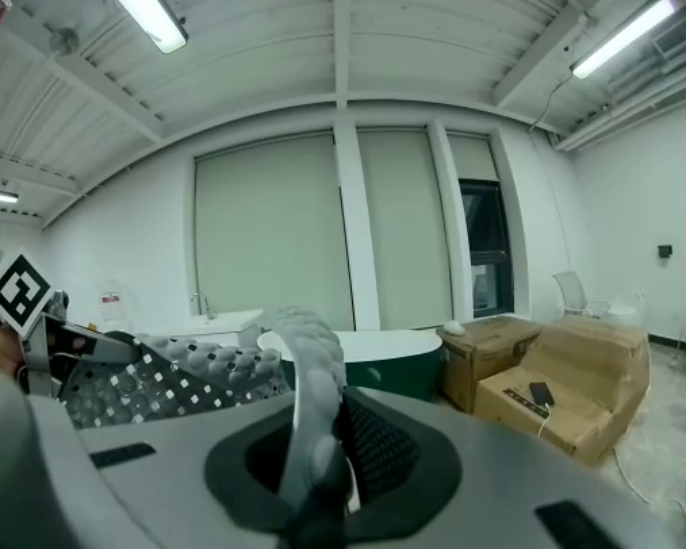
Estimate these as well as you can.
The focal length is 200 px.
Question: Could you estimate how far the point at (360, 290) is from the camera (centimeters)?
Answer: ~173.5 cm

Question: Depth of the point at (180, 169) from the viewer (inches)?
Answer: ~66.4 in

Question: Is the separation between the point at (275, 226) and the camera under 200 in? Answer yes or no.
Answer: yes

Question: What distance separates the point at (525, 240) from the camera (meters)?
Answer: ~1.742 m

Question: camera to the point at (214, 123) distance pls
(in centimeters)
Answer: ~159.2 cm

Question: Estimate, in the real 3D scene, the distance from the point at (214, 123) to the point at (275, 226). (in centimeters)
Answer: ~127.0 cm

